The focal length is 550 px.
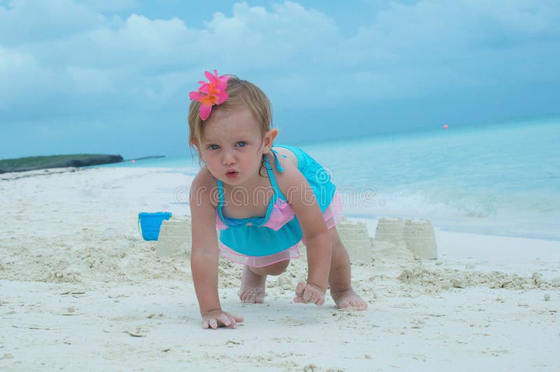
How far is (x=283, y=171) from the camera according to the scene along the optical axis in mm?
2674

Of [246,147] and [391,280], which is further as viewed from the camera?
[391,280]

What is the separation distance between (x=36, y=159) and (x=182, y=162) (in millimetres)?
16560

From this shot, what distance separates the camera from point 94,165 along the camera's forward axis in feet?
168

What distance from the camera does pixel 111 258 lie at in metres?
3.97

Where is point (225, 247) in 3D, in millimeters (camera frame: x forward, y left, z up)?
(3133, 314, -354)

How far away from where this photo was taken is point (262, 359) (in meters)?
1.84

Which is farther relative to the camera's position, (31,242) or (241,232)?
(31,242)

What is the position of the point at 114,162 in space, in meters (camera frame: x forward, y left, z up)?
(61.00, 18.42, 2.61)

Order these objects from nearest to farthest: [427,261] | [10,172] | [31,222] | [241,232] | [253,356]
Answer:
[253,356] < [241,232] < [427,261] < [31,222] < [10,172]

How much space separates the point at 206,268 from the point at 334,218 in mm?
797

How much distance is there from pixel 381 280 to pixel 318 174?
39.6 inches

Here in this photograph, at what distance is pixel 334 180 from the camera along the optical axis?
14383 mm

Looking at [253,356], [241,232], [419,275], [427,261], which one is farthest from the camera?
[427,261]

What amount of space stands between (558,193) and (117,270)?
21.1ft

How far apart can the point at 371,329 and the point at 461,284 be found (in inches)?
47.7

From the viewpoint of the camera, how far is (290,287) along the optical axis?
347 centimetres

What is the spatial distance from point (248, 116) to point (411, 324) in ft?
3.73

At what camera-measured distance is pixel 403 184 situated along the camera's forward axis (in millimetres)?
11320

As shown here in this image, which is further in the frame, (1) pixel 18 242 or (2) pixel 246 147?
(1) pixel 18 242

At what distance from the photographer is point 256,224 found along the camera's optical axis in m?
2.76

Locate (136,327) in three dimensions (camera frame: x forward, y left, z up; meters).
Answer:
(2.29, 0.60, -0.59)

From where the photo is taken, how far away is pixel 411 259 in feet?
14.4
